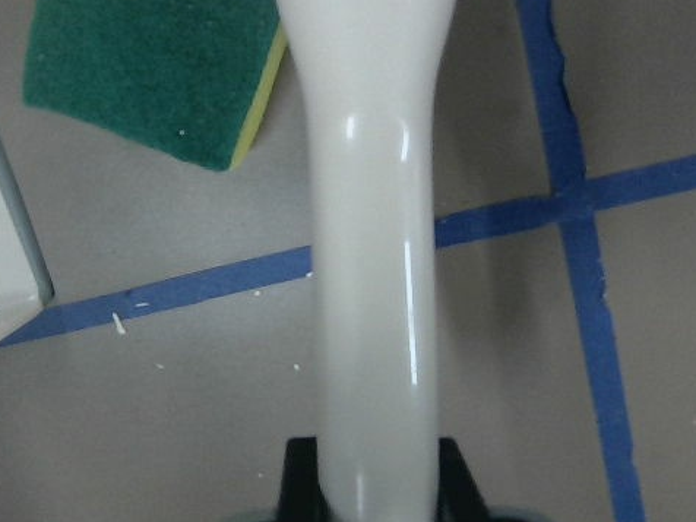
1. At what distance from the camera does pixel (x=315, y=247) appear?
I'd say 0.129 metres.
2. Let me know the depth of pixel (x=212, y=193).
About 0.205 metres from the camera.
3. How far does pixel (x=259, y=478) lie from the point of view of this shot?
Roughly 0.242 metres from the viewpoint.
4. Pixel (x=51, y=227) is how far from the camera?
It's about 0.213 metres away.
